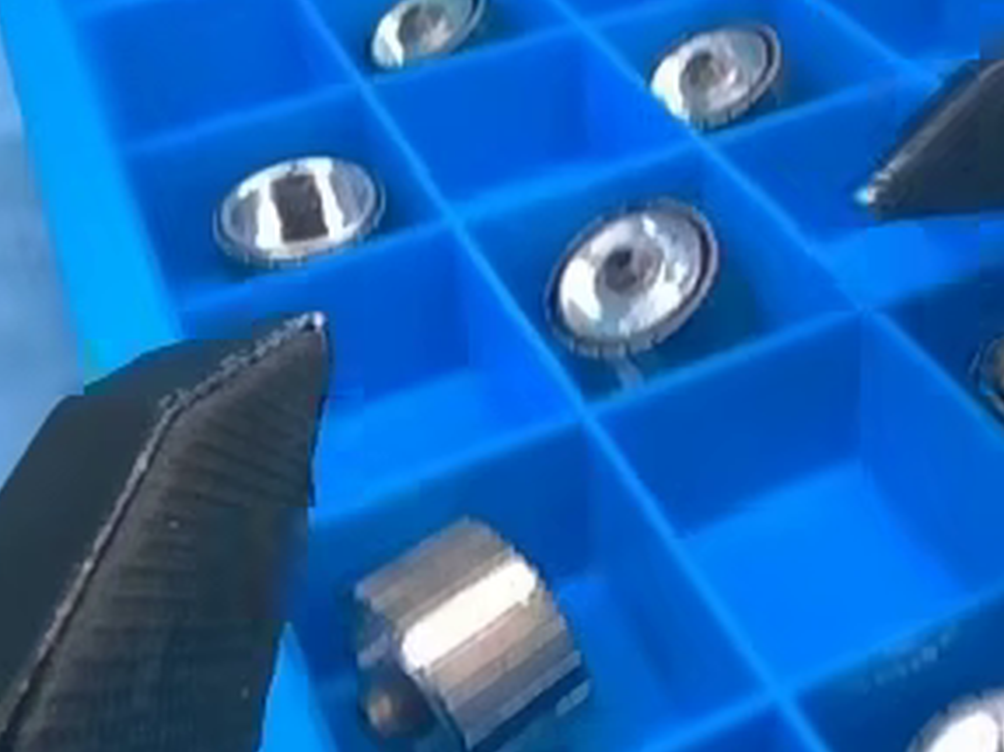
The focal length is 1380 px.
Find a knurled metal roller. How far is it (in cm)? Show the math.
Pixel: (470, 662)
Edge pixels: (371, 725), (559, 610)
Span in pixels = √((559 − 371)² + (725 − 610)²) = 220 px
Physical span ≈ 3.1 cm
Depth = focal length × physical span / span in pixels = 1380 × 3.1 / 220 = 19.4 cm
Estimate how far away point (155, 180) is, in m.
0.278
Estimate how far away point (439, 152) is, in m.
0.303
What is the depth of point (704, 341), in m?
0.249
